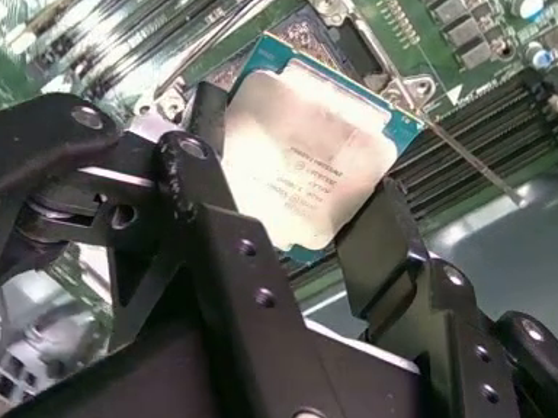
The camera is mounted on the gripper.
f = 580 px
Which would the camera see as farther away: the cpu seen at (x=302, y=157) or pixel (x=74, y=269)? Pixel (x=74, y=269).
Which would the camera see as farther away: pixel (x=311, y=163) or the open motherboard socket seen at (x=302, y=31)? The open motherboard socket seen at (x=302, y=31).
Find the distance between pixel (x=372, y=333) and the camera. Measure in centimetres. 12.3 cm.
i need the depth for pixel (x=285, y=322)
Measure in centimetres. 7.6 cm.
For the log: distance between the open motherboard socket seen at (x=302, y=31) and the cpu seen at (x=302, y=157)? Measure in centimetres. 8.8 cm.
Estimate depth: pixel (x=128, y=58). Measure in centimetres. 21.7 cm.
